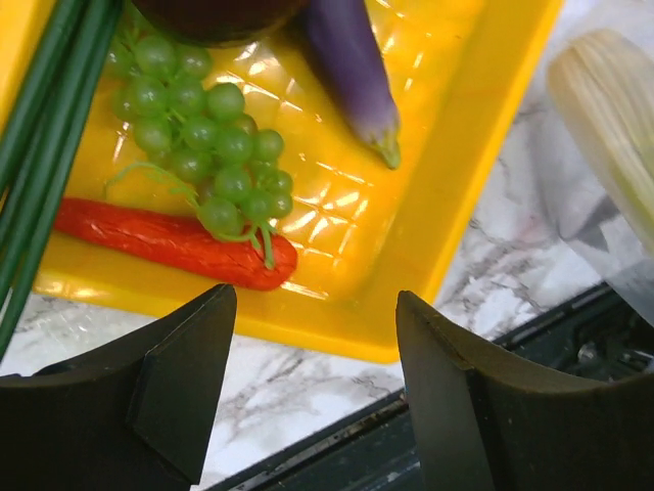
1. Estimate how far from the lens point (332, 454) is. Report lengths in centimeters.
34.5
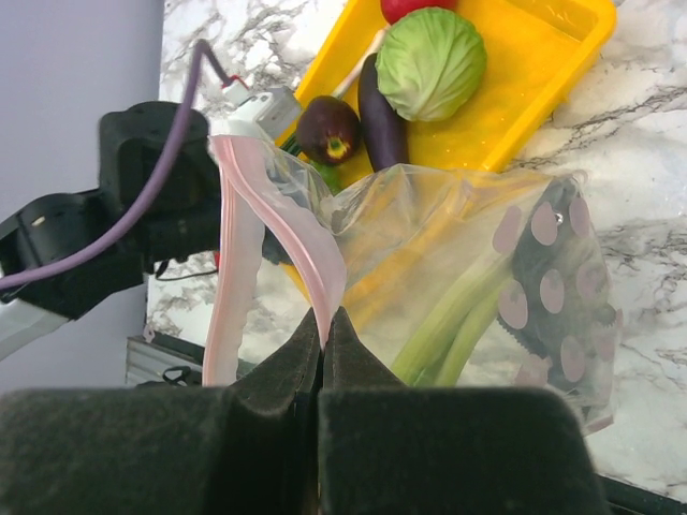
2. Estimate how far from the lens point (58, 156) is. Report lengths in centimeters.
69.8
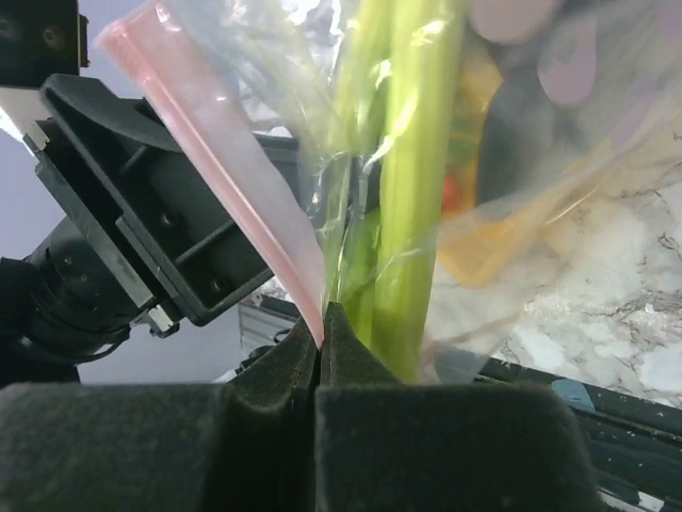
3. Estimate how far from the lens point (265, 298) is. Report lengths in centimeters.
75.7
